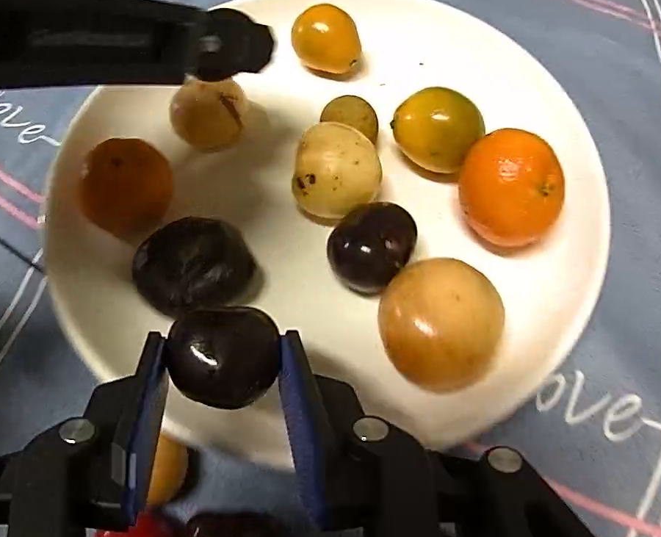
From where this photo was taken, how far away is the surface at (587, 276) (cm)? Reply in plain English.

Measured from the camera, the surface at (587, 276) is 15.5 centimetres away.

Range to the surface at (241, 104) (cm)? Reply in plain English.

The image puts the surface at (241, 104) at a depth of 20.6 centimetres.

Estimate the distance from the camera to the surface at (280, 40). Use cm. Reply in plain English.

In this image, the depth of the surface at (280, 40) is roughly 24.3 centimetres.

If I'm looking through this camera, how far away is the surface at (224, 513) (cm)? Reply in plain English.

The surface at (224, 513) is at a depth of 13.7 centimetres.

i need the depth for the surface at (358, 159)
Use cm. Reply in plain English.

The depth of the surface at (358, 159) is 17.2 centimetres.

Would you say the surface at (463, 297) or the surface at (393, 206) is farther from the camera? Reply in plain English.

In terms of distance to the camera, between the surface at (463, 297) and the surface at (393, 206) the larger belongs to the surface at (393, 206).

What's the length of the vector from the surface at (463, 297) to the surface at (587, 276) (cm)? Reply in plain English.

The segment joining the surface at (463, 297) and the surface at (587, 276) has a length of 5.8 centimetres.

